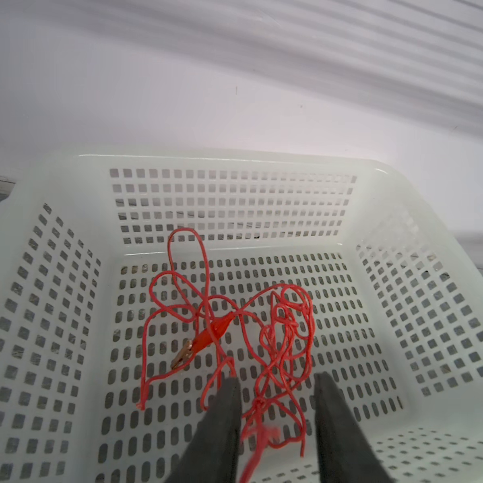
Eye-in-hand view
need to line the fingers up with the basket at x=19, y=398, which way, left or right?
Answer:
Left
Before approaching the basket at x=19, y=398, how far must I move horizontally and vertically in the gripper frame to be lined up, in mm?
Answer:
143 millimeters to the left, 58 millimeters down
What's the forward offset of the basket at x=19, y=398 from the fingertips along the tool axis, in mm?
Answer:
40 millimeters
